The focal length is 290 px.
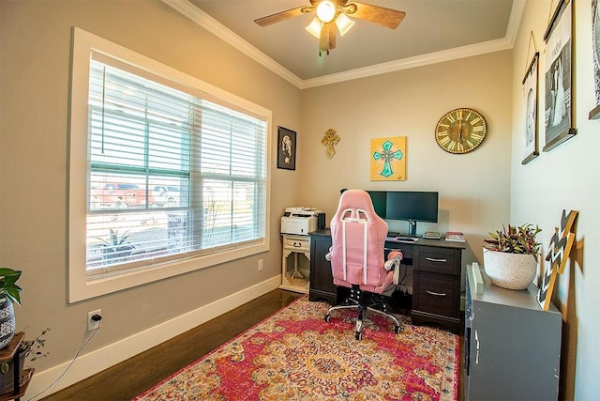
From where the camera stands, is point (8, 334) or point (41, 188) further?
point (41, 188)

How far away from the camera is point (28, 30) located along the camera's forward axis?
5.16ft

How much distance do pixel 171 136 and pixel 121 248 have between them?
3.05 feet

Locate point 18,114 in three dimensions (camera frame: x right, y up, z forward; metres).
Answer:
(-1.51, 0.46, 1.55)

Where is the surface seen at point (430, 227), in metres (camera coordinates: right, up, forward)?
(1.44, -0.30, 3.18)

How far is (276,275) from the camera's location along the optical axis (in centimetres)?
366

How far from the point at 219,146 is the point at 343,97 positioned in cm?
182

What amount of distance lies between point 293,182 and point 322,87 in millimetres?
1330

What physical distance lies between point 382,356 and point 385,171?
2.03 meters

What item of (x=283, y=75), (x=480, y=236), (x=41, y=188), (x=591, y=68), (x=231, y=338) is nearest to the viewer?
(x=591, y=68)

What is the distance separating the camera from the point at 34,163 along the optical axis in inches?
63.4

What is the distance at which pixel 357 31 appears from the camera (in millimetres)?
2730

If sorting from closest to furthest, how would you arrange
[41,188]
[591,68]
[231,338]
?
[591,68] < [41,188] < [231,338]

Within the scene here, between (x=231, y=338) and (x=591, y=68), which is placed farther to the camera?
(x=231, y=338)

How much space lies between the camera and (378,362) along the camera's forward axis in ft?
6.68

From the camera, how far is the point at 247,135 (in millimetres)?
3154

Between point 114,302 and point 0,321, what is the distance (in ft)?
2.48

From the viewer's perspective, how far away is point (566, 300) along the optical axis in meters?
1.21

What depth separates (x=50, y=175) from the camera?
1.67 metres

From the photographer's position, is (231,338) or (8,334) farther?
(231,338)

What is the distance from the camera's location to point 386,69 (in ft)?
11.2

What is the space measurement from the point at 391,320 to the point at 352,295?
515 mm

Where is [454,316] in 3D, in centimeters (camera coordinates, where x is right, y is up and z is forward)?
(133, -100, 250)
